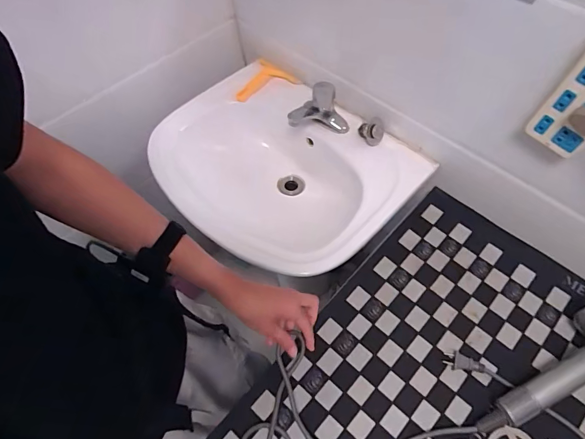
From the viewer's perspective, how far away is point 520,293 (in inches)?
24.30

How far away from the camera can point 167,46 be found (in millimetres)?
949

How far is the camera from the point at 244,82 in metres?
1.011

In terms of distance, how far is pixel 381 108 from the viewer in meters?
0.865

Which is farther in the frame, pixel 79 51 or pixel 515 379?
pixel 79 51

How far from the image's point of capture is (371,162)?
861mm

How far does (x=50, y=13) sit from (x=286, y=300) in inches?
28.10

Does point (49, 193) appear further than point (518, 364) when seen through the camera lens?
No

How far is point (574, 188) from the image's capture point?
0.633 metres

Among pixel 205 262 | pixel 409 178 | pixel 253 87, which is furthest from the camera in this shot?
pixel 253 87

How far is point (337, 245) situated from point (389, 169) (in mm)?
228

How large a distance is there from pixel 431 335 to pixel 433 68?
490mm

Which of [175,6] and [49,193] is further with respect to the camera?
[175,6]

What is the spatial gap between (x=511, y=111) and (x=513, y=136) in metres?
0.045

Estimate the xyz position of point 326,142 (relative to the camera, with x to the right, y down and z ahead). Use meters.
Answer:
(0.081, -0.180, 0.911)

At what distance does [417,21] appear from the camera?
26.93 inches

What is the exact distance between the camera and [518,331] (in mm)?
587

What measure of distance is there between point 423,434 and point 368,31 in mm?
723

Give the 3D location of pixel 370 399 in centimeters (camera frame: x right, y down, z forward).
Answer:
(11.3, 26.0, 56.0)

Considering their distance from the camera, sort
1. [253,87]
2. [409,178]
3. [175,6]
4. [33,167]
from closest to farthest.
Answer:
1. [33,167]
2. [409,178]
3. [175,6]
4. [253,87]

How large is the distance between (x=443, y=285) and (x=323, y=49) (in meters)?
0.589

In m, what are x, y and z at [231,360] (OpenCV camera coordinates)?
(-0.119, 0.278, 0.778)

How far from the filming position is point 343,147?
89.1 cm
